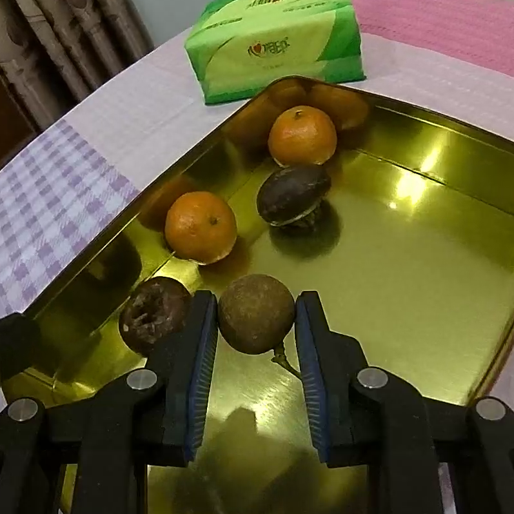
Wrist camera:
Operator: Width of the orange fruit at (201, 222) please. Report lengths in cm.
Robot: Approximately 3.7 centimetres.
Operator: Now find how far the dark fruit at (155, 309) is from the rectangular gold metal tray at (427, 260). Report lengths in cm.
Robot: It's about 13.4 centimetres.
